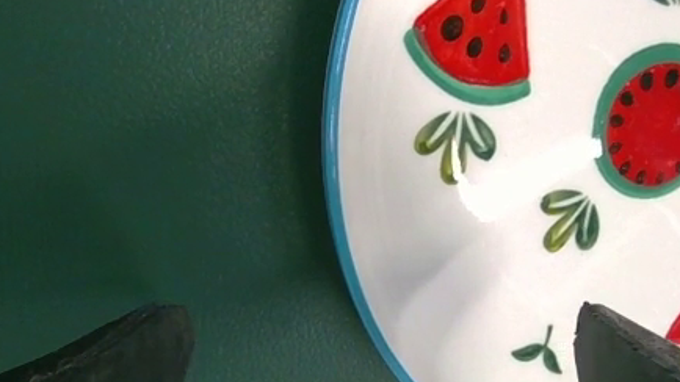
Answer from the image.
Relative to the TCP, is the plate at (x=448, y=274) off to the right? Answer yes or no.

yes

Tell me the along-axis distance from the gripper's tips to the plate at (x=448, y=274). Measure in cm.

2.3

